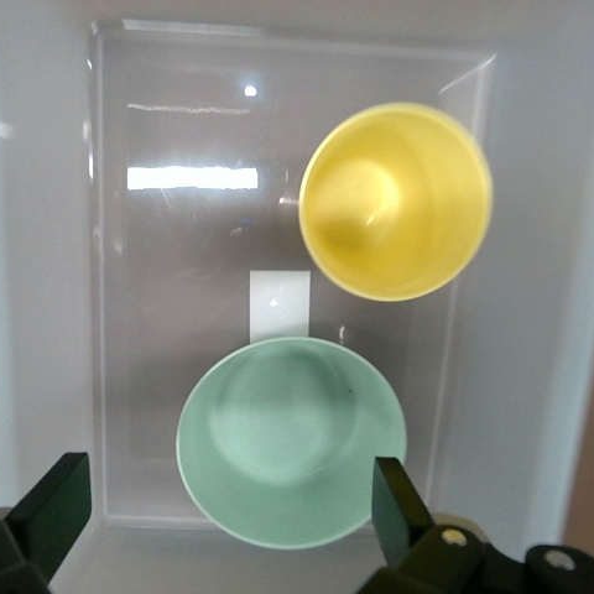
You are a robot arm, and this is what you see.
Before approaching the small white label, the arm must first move 19 millimeters right and 49 millimeters up.
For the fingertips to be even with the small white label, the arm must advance 127 millimeters.
